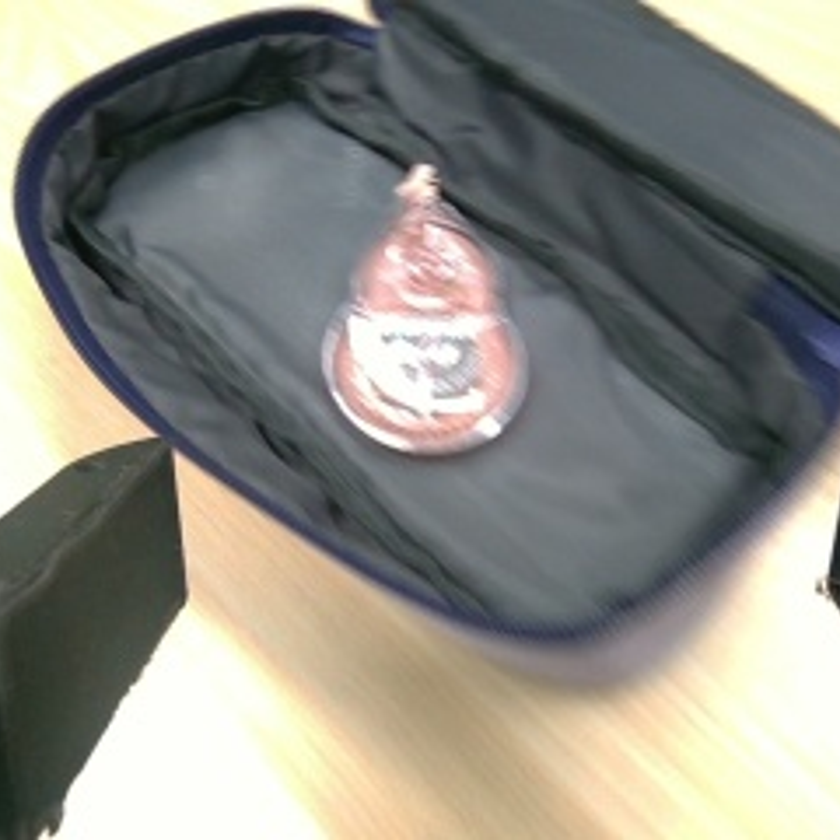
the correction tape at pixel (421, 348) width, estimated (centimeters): 6
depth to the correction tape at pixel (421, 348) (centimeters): 22
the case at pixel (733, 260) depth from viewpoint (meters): 0.19
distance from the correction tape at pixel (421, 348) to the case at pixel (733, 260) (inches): 3
